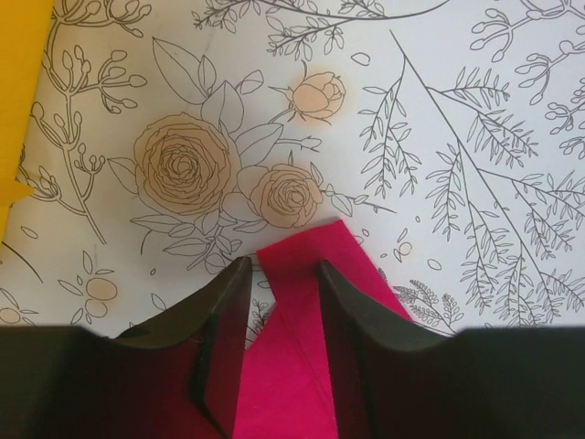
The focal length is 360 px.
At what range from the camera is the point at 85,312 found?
15.5 cm

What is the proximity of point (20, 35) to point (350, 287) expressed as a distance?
0.123 metres

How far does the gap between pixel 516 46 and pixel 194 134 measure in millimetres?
122

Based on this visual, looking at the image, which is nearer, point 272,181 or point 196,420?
point 196,420

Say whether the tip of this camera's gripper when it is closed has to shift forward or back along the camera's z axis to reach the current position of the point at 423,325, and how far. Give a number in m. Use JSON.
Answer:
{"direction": "forward", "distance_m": 0.019}

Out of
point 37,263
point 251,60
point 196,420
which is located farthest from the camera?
point 37,263

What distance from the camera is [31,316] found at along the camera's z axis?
0.504 ft

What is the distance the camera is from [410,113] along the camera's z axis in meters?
0.135

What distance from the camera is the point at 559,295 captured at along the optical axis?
168 mm

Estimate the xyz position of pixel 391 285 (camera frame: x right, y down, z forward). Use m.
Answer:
(0.047, 0.028, 0.160)

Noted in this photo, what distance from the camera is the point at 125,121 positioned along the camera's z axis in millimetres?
129

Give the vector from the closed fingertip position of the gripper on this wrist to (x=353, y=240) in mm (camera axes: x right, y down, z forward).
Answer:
(30, -10, 1)

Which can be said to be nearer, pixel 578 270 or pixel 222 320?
pixel 222 320

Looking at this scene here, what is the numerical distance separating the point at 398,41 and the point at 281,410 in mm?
172

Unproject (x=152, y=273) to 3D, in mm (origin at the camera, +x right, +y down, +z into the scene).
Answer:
(-56, 21, 150)

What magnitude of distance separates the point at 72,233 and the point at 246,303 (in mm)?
75

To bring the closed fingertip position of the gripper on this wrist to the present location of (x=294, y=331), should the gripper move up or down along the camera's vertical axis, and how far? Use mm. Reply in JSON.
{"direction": "down", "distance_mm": 31}

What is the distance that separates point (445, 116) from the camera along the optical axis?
136 millimetres

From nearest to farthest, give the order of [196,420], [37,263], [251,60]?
[196,420], [251,60], [37,263]

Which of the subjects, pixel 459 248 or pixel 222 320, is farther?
pixel 459 248

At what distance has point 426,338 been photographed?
0.069 meters

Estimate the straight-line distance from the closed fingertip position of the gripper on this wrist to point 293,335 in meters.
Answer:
0.037

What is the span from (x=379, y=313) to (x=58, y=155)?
0.125 metres

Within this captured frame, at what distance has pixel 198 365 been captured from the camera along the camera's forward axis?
0.069 m

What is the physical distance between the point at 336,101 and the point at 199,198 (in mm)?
64

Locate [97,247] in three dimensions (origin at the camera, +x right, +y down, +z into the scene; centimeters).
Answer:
(-7.6, 1.0, 14.5)

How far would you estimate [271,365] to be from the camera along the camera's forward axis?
16.8 cm
